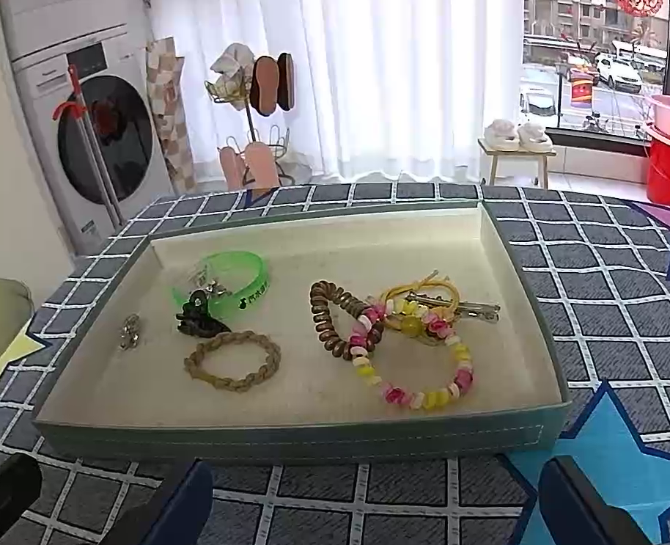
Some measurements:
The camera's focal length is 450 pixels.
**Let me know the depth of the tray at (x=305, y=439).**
19.1 centimetres.

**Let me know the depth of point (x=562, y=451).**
18.9 centimetres.

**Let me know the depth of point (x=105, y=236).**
151.6 centimetres.

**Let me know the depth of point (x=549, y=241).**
34.8 centimetres.

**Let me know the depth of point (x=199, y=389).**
25.7 centimetres.

